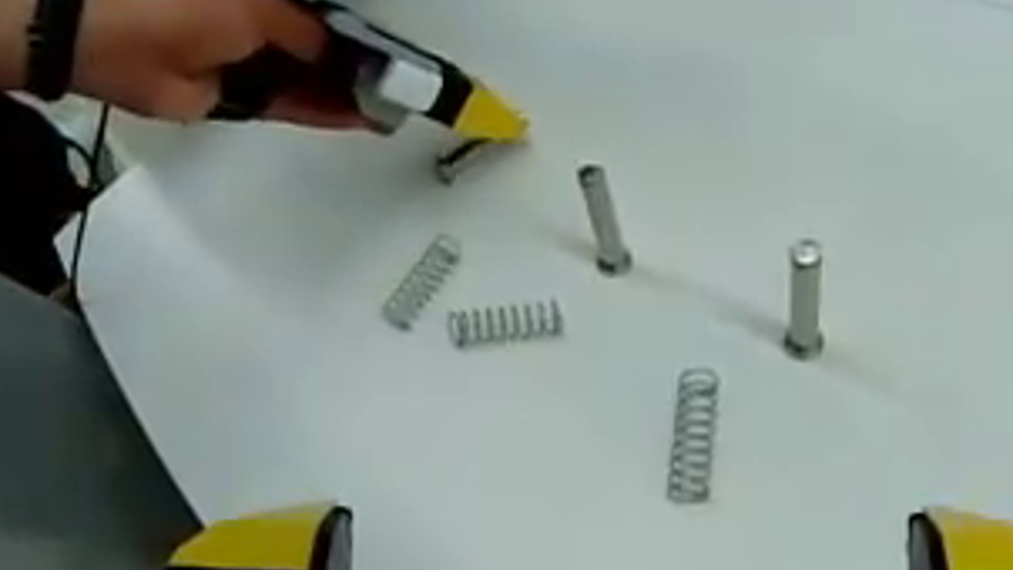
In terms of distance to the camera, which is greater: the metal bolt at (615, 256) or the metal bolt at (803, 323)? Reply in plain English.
Looks like the metal bolt at (615, 256).

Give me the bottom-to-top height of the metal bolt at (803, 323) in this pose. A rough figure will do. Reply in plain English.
It stands 57 millimetres high.

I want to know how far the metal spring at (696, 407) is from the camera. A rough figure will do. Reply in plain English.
About 275 millimetres from the camera.

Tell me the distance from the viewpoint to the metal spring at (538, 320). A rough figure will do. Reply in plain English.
Roughly 322 millimetres.

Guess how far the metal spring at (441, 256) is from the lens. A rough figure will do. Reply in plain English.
Roughly 366 millimetres from the viewpoint.

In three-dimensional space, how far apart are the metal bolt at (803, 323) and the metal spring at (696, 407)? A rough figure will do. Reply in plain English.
It comes to 54 millimetres.

